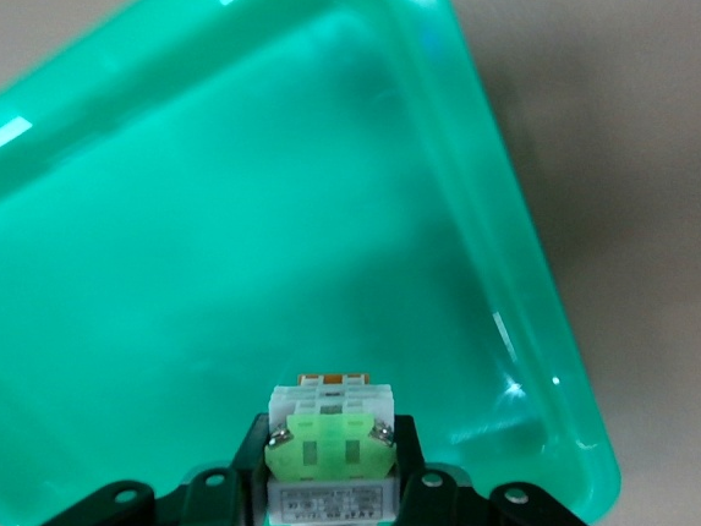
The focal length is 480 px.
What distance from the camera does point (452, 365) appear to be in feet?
0.71

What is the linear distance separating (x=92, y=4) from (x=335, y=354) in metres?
0.17

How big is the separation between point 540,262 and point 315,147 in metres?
0.09

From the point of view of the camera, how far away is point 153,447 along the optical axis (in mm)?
278

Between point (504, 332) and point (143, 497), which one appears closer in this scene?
point (143, 497)

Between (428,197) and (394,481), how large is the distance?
101 mm

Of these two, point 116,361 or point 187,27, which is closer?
point 187,27

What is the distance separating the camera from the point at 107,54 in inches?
6.65

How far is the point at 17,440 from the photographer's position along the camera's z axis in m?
0.28

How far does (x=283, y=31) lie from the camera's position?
0.529 feet

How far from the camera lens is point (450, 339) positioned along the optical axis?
0.693 feet

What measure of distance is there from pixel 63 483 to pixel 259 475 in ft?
0.79

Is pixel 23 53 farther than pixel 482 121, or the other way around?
pixel 23 53

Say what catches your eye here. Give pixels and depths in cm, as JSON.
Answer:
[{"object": "green tray", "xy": [214, 233], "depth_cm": 20.4}, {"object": "light-green button", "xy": [332, 445], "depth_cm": 13.6}]

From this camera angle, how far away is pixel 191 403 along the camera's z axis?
255 millimetres

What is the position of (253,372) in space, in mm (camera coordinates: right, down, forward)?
(-48, 55, 238)

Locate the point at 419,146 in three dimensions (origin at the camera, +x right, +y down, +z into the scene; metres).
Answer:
(0.025, -0.043, 0.172)

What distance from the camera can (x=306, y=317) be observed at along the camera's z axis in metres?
0.22
